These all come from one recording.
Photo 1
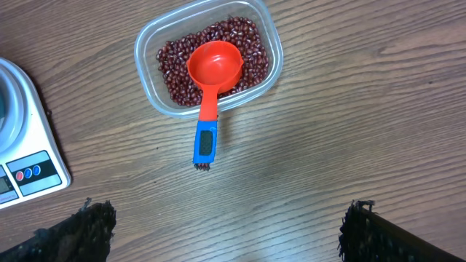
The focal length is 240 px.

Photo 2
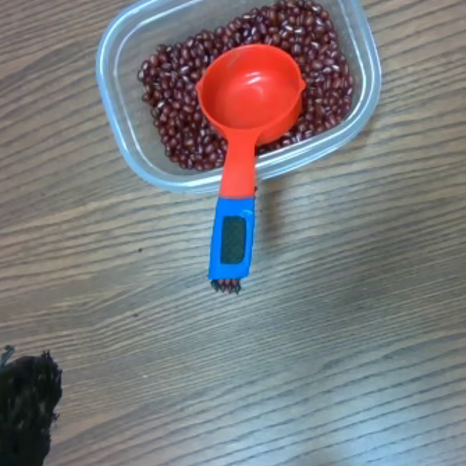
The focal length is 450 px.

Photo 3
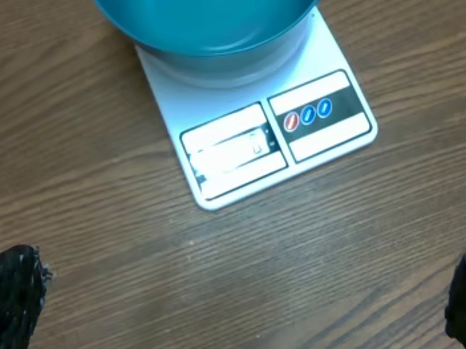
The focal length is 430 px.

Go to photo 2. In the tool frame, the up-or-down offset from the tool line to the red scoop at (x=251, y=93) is 2.1 cm up.
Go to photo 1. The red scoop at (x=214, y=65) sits 29.6 cm from the camera.
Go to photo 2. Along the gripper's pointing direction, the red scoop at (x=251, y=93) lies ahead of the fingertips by 23.0 cm.
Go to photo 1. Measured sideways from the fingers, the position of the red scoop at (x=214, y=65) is 2.2 cm to the left.
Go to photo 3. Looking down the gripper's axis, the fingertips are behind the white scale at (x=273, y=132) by 22.2 cm.
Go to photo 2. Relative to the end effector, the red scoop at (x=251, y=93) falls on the left.
